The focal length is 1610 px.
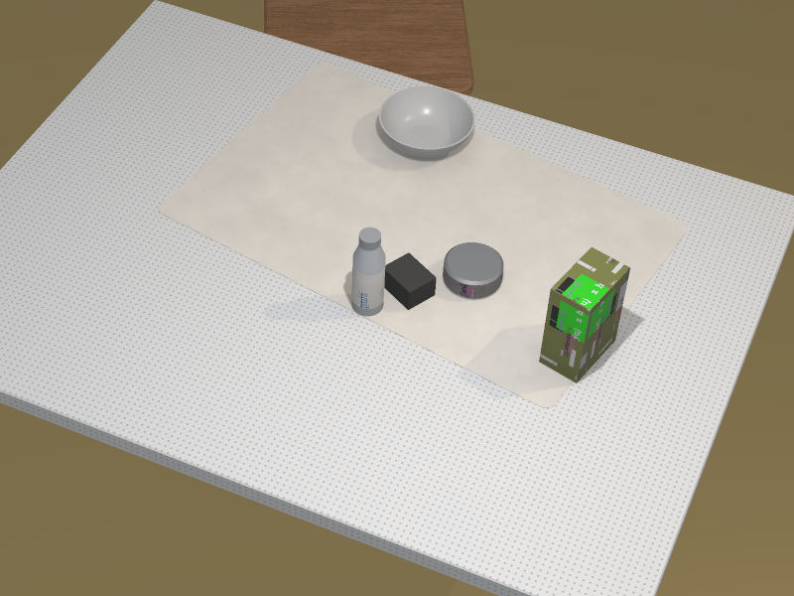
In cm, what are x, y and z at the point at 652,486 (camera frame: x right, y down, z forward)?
(32.7, 24.1, 206.3)

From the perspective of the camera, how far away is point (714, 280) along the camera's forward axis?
2.319 meters

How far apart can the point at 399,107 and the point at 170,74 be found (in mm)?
380

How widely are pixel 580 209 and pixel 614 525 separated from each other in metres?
0.572

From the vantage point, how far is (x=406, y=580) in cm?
306.8

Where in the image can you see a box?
(409, 281)

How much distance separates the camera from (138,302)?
88.40 inches

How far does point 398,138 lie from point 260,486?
0.685 m

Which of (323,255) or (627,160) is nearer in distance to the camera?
(323,255)

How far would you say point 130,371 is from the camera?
2.160m

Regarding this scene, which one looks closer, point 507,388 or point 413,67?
point 507,388

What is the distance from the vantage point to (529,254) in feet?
7.673

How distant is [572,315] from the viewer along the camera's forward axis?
2096 millimetres

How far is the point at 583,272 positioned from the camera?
2.114 m

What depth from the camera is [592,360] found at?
7.158 feet

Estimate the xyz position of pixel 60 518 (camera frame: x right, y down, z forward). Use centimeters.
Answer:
(-65.6, 42.8, 313.4)

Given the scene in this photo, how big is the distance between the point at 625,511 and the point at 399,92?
0.804 meters
